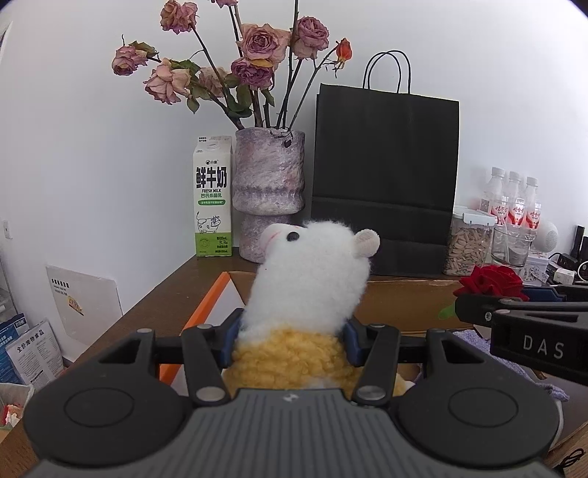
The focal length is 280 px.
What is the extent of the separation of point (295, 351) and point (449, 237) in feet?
1.479

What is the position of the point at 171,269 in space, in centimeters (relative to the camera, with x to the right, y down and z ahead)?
(-30.7, 5.9, 65.5)

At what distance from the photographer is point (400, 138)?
409mm

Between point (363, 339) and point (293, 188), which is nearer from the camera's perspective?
point (363, 339)

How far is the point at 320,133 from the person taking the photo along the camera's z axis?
1.389ft

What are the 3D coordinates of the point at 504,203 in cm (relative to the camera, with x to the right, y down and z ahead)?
(46.0, -9.1, 45.6)

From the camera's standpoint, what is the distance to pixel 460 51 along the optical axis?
0.412m

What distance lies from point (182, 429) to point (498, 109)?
0.725 metres

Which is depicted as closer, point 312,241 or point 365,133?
point 312,241

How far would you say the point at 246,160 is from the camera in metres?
0.438

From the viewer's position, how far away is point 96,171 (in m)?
0.602

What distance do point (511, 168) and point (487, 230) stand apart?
21.6 cm

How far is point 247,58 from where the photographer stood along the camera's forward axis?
307mm

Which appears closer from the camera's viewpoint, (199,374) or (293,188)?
(199,374)

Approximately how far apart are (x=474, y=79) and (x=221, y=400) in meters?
0.699

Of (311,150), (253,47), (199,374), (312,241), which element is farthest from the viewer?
(311,150)

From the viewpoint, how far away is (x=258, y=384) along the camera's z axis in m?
0.098

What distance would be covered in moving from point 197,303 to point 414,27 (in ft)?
2.261

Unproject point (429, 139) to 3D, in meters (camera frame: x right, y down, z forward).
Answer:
(0.230, -0.178, 0.395)

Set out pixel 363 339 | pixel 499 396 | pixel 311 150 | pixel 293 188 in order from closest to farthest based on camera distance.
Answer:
pixel 499 396, pixel 363 339, pixel 293 188, pixel 311 150

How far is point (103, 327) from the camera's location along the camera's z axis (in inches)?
29.96

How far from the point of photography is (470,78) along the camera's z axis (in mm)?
429

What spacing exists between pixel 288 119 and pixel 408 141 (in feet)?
0.769
